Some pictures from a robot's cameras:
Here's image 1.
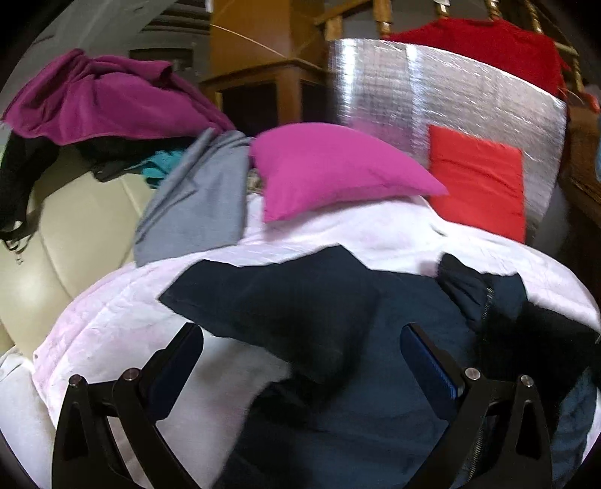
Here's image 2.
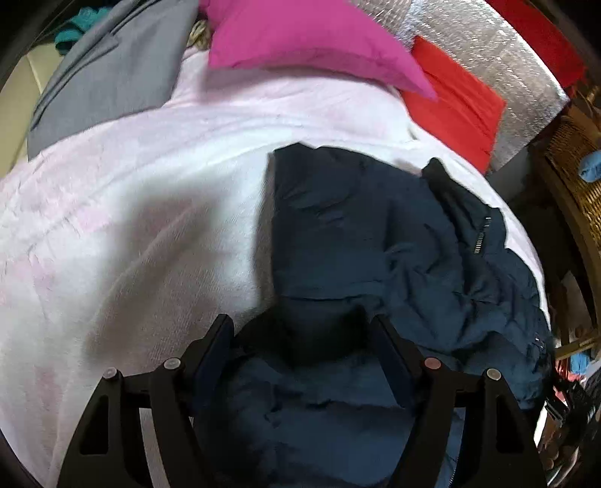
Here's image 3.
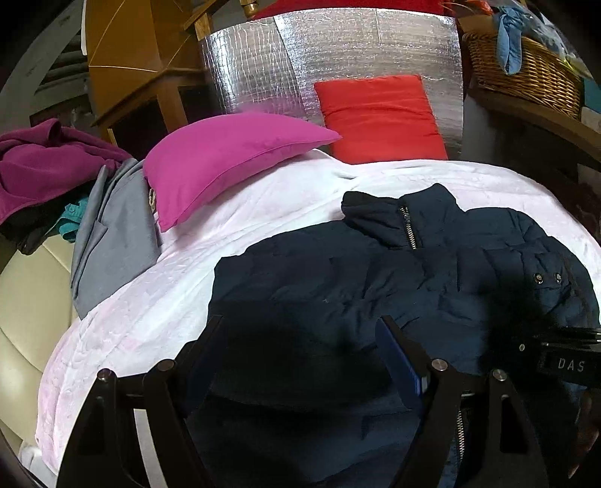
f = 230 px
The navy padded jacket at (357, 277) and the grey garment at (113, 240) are 0.504 m apart.
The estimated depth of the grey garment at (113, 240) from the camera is 0.391 m.
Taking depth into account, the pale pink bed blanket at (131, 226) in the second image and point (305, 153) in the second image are 0.155 m apart.
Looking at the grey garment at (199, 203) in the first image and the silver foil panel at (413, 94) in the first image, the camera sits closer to the grey garment.
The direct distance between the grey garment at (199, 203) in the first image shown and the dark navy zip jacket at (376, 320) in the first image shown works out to 0.422 m.
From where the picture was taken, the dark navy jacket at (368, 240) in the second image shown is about 0.150 m away.
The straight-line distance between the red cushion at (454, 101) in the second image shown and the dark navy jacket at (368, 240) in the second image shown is 0.703 m.
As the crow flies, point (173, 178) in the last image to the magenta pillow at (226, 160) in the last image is 0.101 m.
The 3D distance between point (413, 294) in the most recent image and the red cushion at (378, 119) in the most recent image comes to 0.664 m.
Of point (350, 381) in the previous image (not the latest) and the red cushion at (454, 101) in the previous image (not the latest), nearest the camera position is point (350, 381) in the previous image (not the latest).
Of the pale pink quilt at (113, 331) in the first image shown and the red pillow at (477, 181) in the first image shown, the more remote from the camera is the red pillow.
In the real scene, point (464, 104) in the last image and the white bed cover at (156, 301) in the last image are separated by 1.138 m, point to point.
